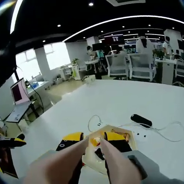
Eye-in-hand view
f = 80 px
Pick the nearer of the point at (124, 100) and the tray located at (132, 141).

The tray located at (132, 141), I think.

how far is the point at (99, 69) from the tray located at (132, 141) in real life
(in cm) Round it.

Approximately 409 centimeters.

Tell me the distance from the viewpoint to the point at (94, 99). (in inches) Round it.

The camera is 24 inches from the point at (94, 99).

